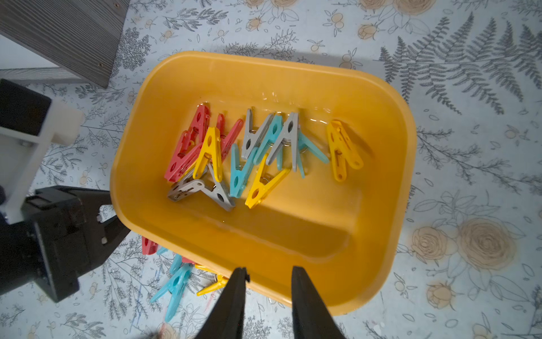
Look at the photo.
the yellow-orange storage box at 293,235 forward separation from the gripper tips along the tool axis: 85 millimeters
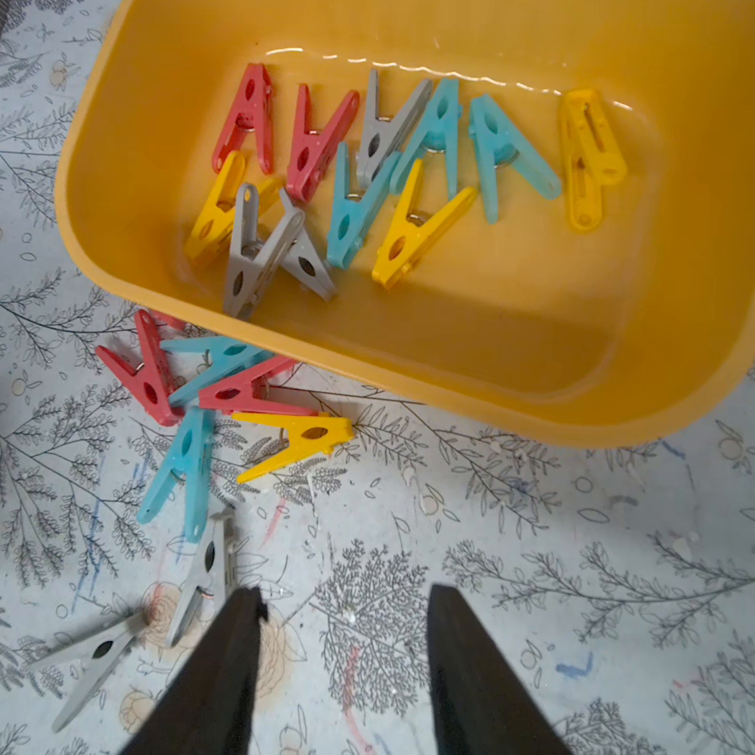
the yellow-orange storage box at 472,401 forward separation from the gripper tips along the tool axis: 52 millimeters
